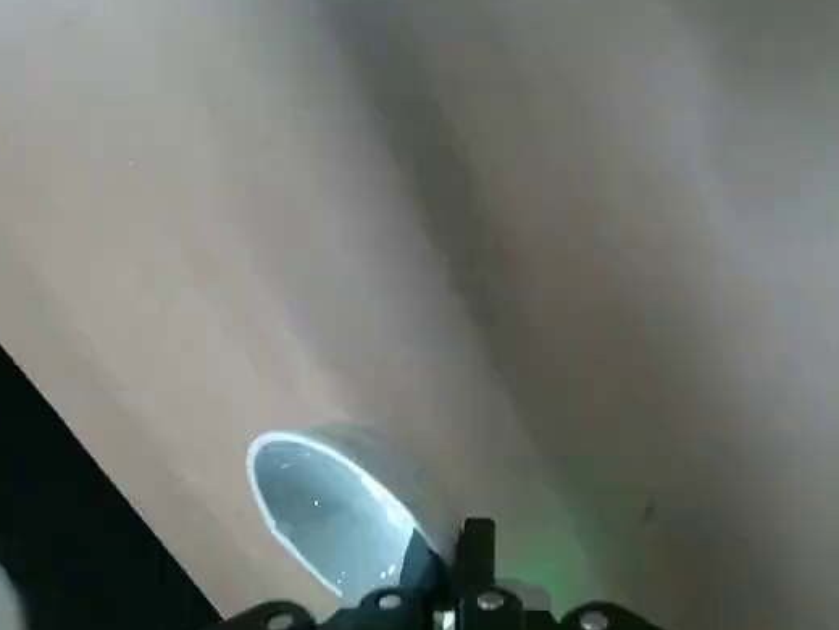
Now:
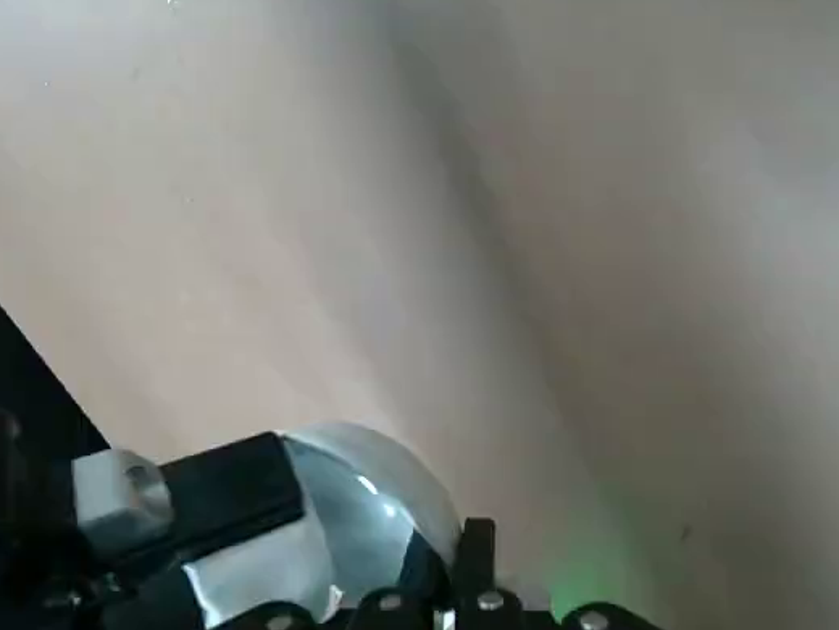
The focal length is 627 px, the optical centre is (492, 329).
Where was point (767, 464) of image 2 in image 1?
[729, 441]
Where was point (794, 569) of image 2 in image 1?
[755, 549]
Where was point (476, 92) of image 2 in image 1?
[425, 40]
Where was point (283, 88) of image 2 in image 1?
[222, 36]
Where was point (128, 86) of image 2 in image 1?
[58, 34]
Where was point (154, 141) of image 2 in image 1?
[90, 96]
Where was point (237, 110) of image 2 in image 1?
[176, 62]
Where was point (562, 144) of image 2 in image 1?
[516, 97]
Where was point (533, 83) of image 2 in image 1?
[484, 29]
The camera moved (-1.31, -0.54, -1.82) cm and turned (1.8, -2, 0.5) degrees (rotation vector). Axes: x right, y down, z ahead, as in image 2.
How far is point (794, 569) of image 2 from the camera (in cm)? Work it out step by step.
Same point in image 1: (755, 549)
Lens distortion: small
With the camera's turn undone = (755, 549) rotated by (-1.8, 2, -0.5) degrees = (786, 573)
Shift in x = 786 - 794 = -8 px, too small to triangulate
Estimated depth ≈ 33.3 cm
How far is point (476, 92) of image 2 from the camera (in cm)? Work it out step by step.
Same point in image 1: (425, 40)
Lens distortion: small
With the camera's turn undone = (425, 40) rotated by (-1.8, 2, -0.5) degrees = (445, 65)
Shift in x = 445 - 476 = -31 px
Pixels from centre = 445 - 492 = -47 px
Depth = (focal length × move right - pixels from centre × move ahead) / shift = (627 × (-1.31) - (-47) × (-1.82)) / (-31) = (-821.37 - 85.54) / (-31) = -906.91 / (-31) = 29.3 cm
